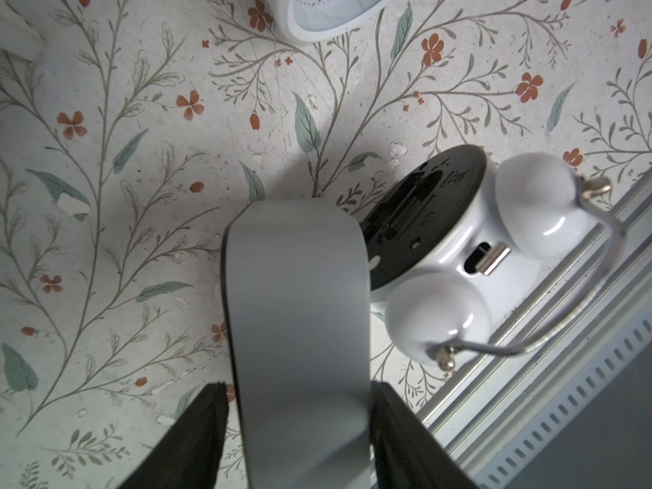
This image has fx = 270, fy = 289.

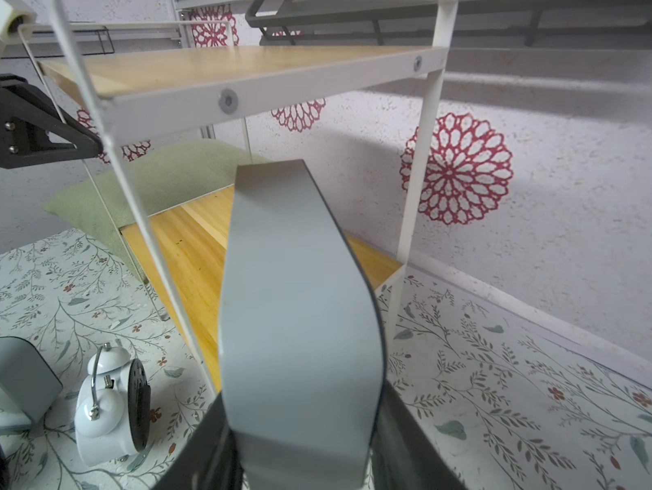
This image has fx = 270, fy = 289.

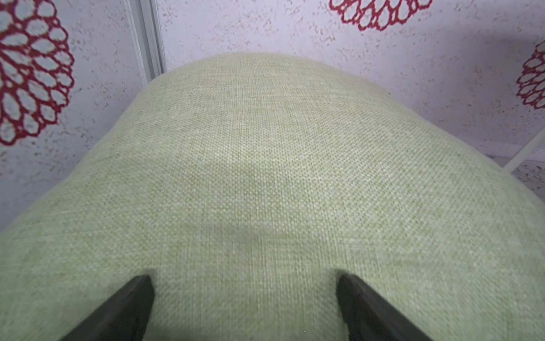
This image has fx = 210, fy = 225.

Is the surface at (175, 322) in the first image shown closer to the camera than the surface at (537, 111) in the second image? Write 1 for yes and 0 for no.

1

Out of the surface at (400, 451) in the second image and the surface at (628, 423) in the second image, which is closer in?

the surface at (400, 451) in the second image

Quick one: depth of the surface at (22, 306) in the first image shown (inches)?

approximately 5.8 inches

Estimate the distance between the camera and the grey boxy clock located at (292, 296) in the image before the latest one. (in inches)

approximately 3.0 inches

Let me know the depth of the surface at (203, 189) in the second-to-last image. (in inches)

approximately 20.1 inches

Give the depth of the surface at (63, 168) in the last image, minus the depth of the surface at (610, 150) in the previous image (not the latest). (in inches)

-3.9 inches

